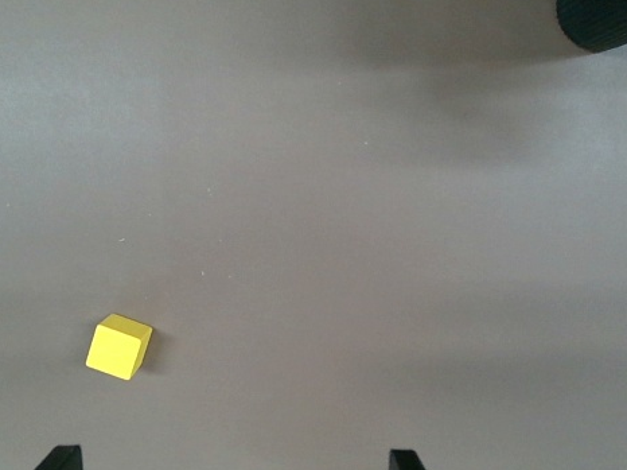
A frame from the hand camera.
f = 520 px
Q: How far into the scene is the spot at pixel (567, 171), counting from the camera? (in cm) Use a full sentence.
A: From the viewpoint of this photo, the spot at pixel (567, 171) is 57.7cm away.
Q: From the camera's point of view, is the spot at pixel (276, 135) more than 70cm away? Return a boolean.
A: False
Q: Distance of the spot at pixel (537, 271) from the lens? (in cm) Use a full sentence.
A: The z-distance from the camera to the spot at pixel (537, 271) is 58.8cm.
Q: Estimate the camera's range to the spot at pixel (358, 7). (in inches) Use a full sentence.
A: The distance between the lens and the spot at pixel (358, 7) is 21.5in.
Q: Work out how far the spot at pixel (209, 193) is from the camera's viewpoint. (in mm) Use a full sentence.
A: Relative to the camera, the spot at pixel (209, 193) sits at a depth of 561mm.
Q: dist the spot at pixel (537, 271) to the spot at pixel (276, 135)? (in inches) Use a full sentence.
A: The spot at pixel (537, 271) and the spot at pixel (276, 135) are 12.7in apart.
